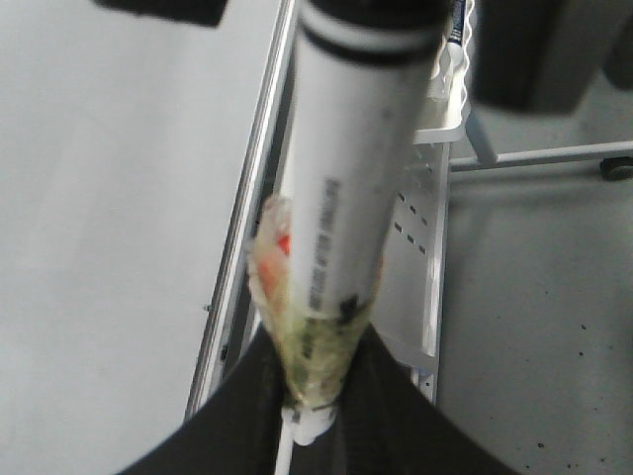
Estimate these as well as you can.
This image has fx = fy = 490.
> What's the depth of the marker at (346, 178) in this frame?
A: 12.2 centimetres
B: 1.4 centimetres
C: 6.0 centimetres
D: 2.9 centimetres
C: 6.0 centimetres
> How far into the scene is the spot at pixel (93, 61), counting from the camera?
A: 7.9 centimetres
B: 22.5 centimetres
C: 38.0 centimetres
D: 13.3 centimetres
B: 22.5 centimetres
> Range to the spot at pixel (508, 65)?
A: 11.9 centimetres
B: 17.2 centimetres
C: 5.6 centimetres
D: 8.2 centimetres
C: 5.6 centimetres
> what depth is the spot at pixel (226, 159) at
A: 63.8 centimetres
B: 30.7 centimetres
C: 14.7 centimetres
B: 30.7 centimetres
